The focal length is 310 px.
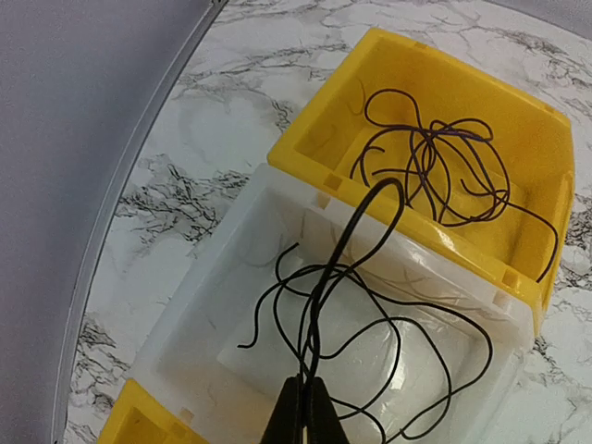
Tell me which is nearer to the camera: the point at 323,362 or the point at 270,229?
the point at 270,229

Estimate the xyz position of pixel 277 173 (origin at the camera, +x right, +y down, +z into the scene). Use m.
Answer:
(-0.011, -0.025, 0.142)

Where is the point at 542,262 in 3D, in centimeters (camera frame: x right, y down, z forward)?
(14.0, 2.0, 14.3)

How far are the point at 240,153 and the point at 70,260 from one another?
21.6 centimetres

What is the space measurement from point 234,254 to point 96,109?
25.8 cm

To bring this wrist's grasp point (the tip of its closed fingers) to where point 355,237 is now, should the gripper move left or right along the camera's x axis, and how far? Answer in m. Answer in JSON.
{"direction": "right", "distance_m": 0.022}

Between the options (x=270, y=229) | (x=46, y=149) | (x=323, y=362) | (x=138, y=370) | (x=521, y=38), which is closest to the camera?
(x=138, y=370)

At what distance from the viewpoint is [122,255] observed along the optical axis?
0.227 metres

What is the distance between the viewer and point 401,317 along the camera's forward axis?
186 mm

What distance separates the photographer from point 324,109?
0.493 feet

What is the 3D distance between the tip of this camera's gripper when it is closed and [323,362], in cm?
9.6

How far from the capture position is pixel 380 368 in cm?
17.8

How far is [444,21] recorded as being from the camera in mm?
271

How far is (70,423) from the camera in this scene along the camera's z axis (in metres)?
0.186

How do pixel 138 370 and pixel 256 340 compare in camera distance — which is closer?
pixel 138 370

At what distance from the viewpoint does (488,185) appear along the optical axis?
0.199 meters

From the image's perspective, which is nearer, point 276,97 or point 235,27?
point 276,97

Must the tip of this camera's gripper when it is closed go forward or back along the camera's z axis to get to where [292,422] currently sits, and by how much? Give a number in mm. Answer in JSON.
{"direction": "back", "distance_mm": 27}

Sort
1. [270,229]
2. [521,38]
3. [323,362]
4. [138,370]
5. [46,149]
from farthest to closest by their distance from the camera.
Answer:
[521,38], [46,149], [323,362], [270,229], [138,370]

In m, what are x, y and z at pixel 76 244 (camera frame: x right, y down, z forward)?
(-0.237, 0.017, 0.270)

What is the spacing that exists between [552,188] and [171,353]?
24.8 centimetres

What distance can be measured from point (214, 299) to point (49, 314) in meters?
0.242

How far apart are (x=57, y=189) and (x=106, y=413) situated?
20.8cm

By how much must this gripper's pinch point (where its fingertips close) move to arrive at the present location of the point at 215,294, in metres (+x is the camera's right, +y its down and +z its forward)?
(-0.042, -0.022, 0.048)

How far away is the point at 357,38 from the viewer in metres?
0.271

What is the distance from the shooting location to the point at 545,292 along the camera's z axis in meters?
0.146

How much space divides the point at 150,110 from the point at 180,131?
0.278ft
